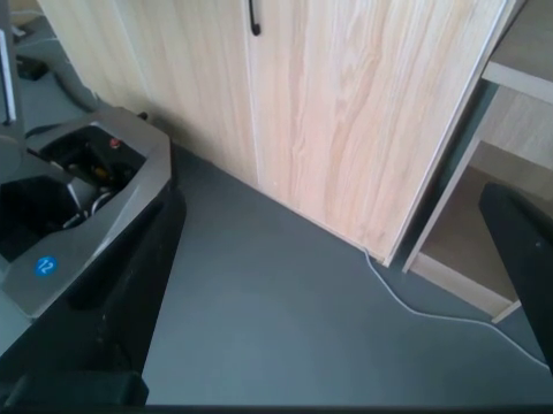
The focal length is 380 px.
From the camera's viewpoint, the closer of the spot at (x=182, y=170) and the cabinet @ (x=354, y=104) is the cabinet @ (x=354, y=104).
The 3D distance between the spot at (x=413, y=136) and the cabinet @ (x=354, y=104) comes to 12.6 centimeters.
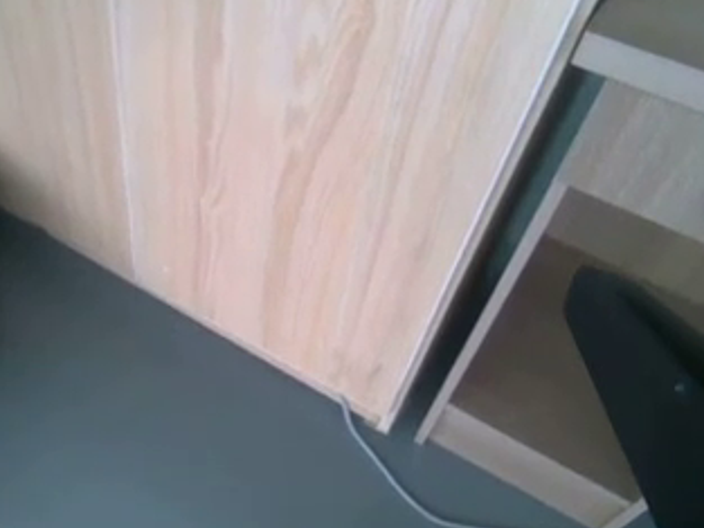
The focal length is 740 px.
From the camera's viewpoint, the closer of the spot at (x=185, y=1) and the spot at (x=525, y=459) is the spot at (x=185, y=1).
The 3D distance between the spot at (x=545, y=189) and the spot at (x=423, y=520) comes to 51.4 centimeters.
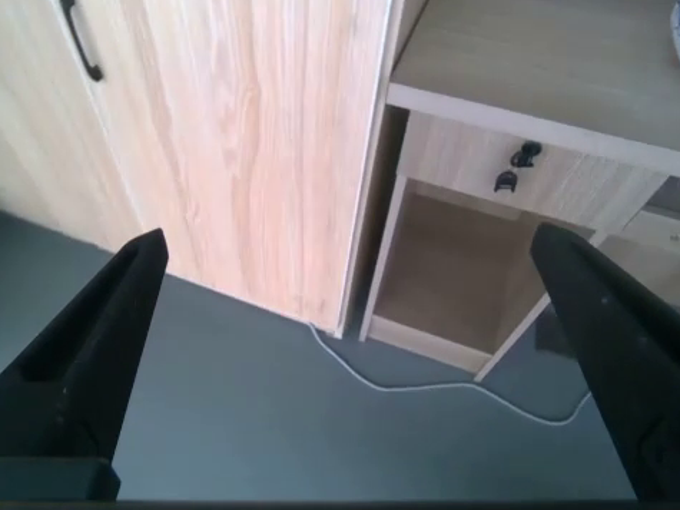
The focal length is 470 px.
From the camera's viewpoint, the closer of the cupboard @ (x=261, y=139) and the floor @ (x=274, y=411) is the cupboard.
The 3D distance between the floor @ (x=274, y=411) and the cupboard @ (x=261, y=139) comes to 58.0 centimeters.
